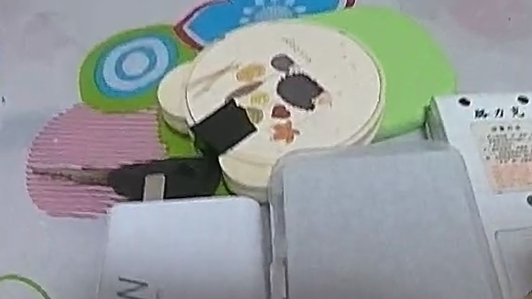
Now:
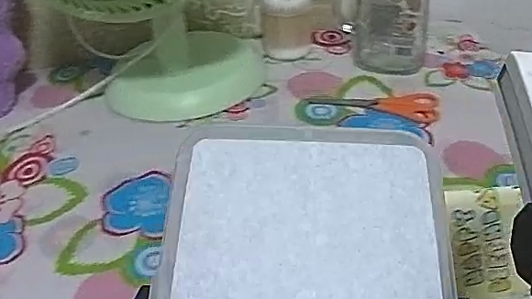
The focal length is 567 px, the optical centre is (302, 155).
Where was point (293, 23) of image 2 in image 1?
out of view
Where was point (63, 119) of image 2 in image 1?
out of view
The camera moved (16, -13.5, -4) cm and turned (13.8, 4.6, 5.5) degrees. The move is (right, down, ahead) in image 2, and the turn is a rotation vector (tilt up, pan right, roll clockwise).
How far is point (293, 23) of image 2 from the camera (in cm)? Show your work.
In image 1: out of view, so can't triangulate
Depth ≈ 60.8 cm
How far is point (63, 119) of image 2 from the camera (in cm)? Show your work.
In image 1: out of view, so can't triangulate
Depth ≈ 54.2 cm
